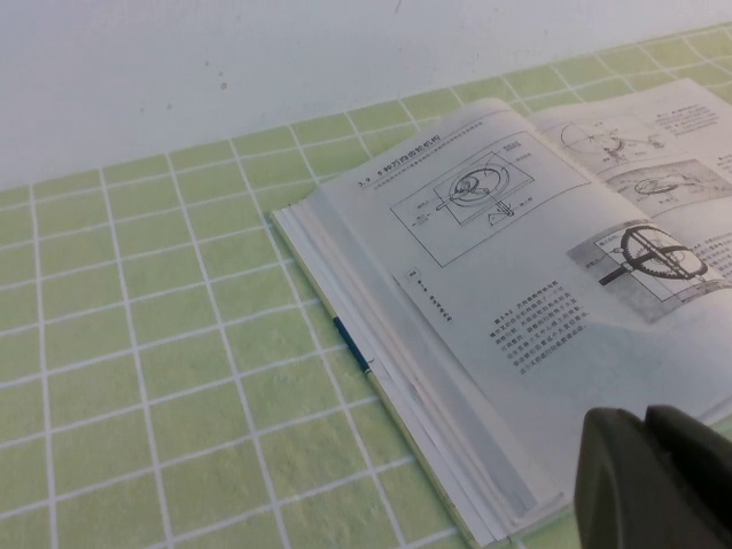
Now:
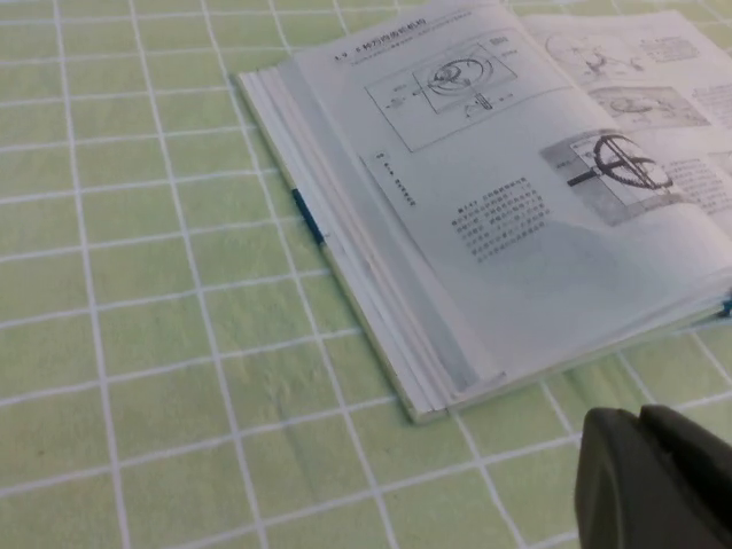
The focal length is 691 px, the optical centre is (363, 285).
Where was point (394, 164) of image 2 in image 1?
[426, 281]
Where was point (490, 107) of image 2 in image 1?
[512, 213]
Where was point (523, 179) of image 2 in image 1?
[555, 282]
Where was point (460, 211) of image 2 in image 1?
[497, 322]
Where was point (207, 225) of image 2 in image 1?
[255, 366]
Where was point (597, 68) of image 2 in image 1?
[615, 152]
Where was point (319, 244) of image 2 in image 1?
[364, 371]
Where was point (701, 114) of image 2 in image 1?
[729, 183]
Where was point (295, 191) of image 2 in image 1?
[336, 320]
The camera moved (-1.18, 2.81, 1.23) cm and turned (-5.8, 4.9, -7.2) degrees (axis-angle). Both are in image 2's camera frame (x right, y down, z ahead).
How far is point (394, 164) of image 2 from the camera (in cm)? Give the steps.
Match in image 1: (426, 281)
Lens distortion: small
Without the rotation = (426, 281) rotated by (5.8, -4.9, 7.2) degrees = (371, 215)
Shift in y = 215 - 164 = 51 px
Pixels from centre = 215 - 285 = -70 px
Depth = (focal length · move down - pixels from centre · move ahead) / shift = (691 · 2.81 - (-70) · 1.23) / 51 = (1941.71 - (-86.1)) / 51 = 2027.81 / 51 = 39.8 cm
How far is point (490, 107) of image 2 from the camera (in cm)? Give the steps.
Match in image 1: (512, 213)
Lens distortion: small
Without the rotation = (512, 213) rotated by (5.8, -4.9, 7.2) degrees = (465, 159)
Shift in y = 159 - 107 = 52 px
Pixels from centre = 159 - 285 = -126 px
Depth = (focal length · move down - pixels from centre · move ahead) / shift = (691 · 2.81 - (-126) · 1.23) / 52 = (1941.71 - (-154.98)) / 52 = 2096.69 / 52 = 40.3 cm
